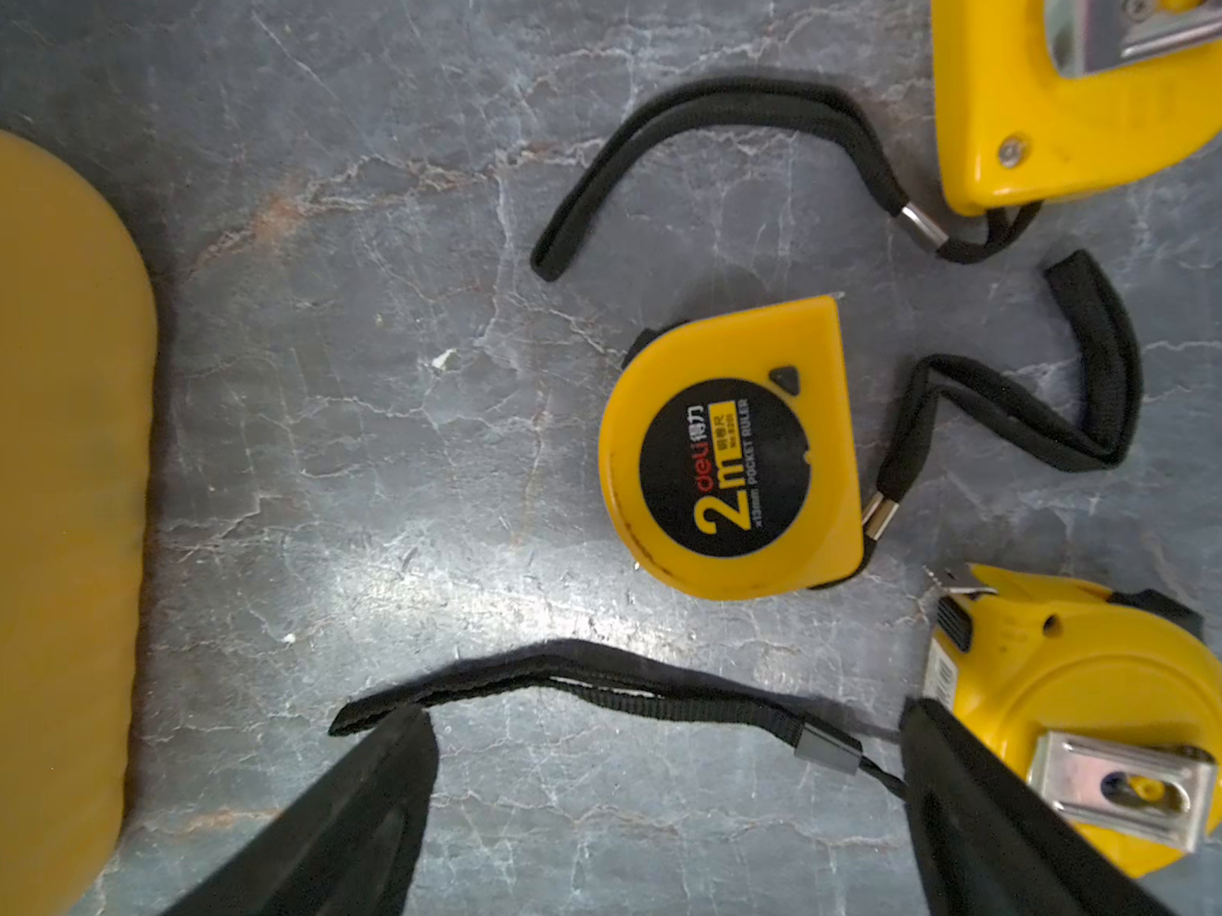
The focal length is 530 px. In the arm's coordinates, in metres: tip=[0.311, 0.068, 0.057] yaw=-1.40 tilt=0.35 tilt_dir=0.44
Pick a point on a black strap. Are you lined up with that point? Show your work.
Black strap: pixel (817, 109)
Spot straight below the gripper: (683, 620)
Error right in the picture: about 0.029 m
Error up in the picture: about 0.119 m
Picture right, in the arm's axes = (cos(yaw), sin(yaw)) = (cos(-1.40), sin(-1.40)) = (0.170, -0.985)
Picture up, in the arm's axes = (-sin(yaw), cos(yaw)) = (0.985, 0.170)
Move = error right * picture right + error up * picture up = 0.029 * (0.170, -0.985) + 0.119 * (0.985, 0.170) = (0.122, -0.008) m
Target = tip + move = (0.311, 0.068) + (0.122, -0.008) = (0.433, 0.060) m
Distance to move = sqrt(0.122^2 + (-0.008)^2) = 0.122 m
Lined up (within 0.02 m)? 0.122 >= 0.02, so no
